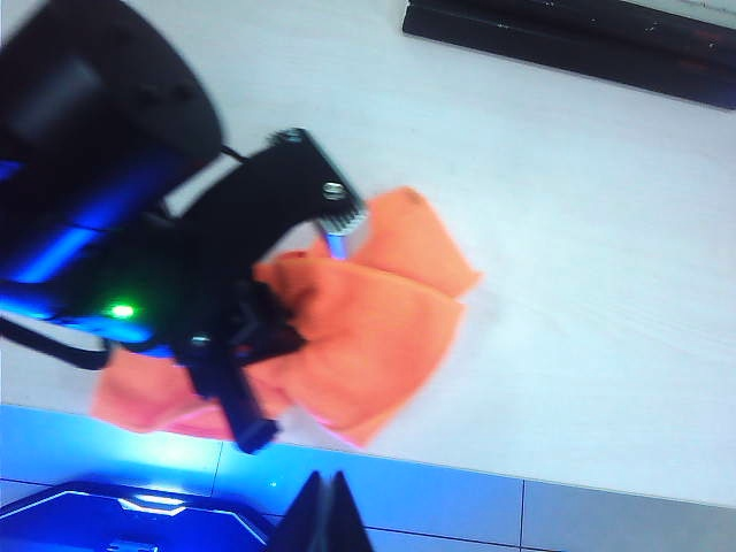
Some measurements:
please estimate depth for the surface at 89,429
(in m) 0.980
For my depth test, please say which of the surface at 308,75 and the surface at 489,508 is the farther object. surface at 489,508
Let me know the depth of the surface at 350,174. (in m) 0.382
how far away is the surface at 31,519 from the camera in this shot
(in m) 0.866
